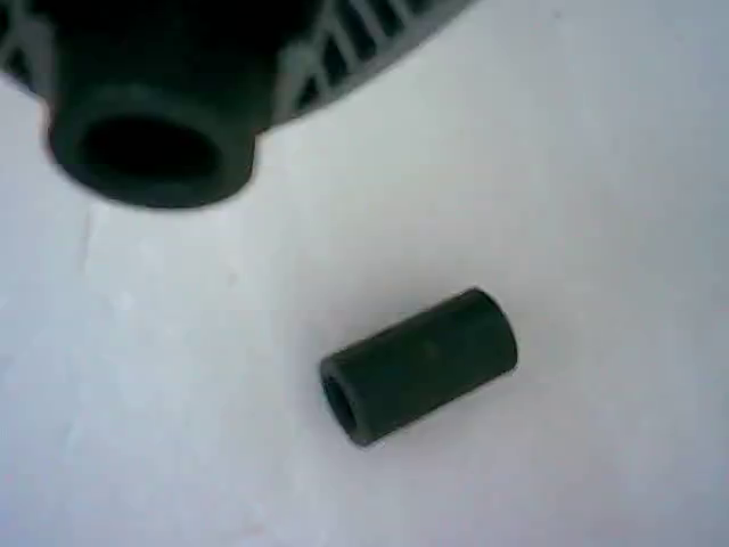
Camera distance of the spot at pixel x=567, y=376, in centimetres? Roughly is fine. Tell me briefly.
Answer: The estimated depth of the spot at pixel x=567, y=376 from the camera is 22 centimetres.
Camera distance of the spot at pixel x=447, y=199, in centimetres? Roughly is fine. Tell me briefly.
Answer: The estimated depth of the spot at pixel x=447, y=199 from the camera is 23 centimetres.
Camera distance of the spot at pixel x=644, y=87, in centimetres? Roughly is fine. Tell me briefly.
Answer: The estimated depth of the spot at pixel x=644, y=87 from the camera is 21 centimetres.
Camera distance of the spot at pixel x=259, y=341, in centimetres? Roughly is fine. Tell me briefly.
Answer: The estimated depth of the spot at pixel x=259, y=341 from the camera is 25 centimetres.
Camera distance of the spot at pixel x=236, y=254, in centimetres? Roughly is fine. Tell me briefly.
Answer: The estimated depth of the spot at pixel x=236, y=254 from the camera is 24 centimetres.
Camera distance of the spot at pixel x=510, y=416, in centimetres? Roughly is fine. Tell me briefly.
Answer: The estimated depth of the spot at pixel x=510, y=416 from the camera is 23 centimetres.
